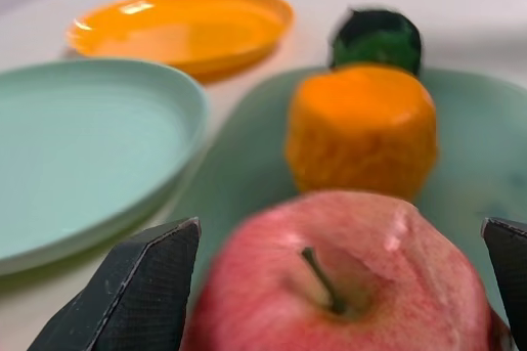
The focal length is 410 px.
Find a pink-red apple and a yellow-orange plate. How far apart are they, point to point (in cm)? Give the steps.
Pink-red apple: pixel (342, 323), depth ≈ 7.8 cm
Yellow-orange plate: pixel (245, 34), depth ≈ 37.5 cm
Difference across the image ≈ 18.8 cm
Depth difference = 37.5 - 7.8 = 29.7 cm
Distance = √(difference across the image² + depth difference²) = √(18.8² + 29.7²) = 35.2 cm
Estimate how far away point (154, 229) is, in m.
0.086
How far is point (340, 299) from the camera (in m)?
0.084
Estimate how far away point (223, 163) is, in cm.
22.3
